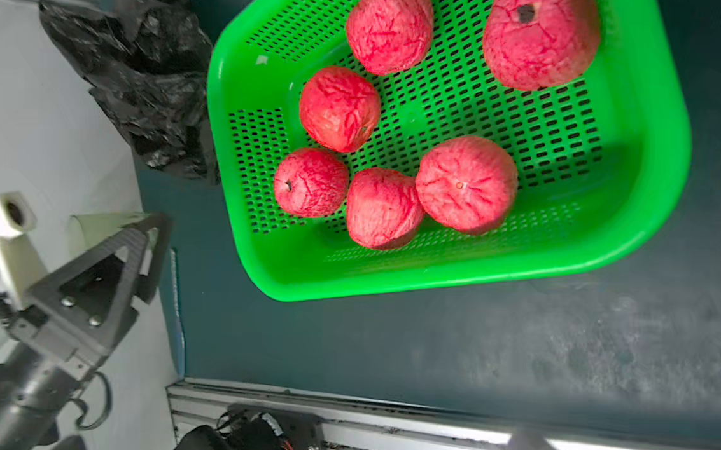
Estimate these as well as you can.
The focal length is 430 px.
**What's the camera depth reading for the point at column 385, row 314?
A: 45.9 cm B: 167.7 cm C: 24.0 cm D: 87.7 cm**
A

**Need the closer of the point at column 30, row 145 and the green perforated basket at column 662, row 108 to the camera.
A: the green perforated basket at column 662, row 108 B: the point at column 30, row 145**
A

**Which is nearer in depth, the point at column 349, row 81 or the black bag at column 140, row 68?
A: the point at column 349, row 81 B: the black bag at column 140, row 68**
A

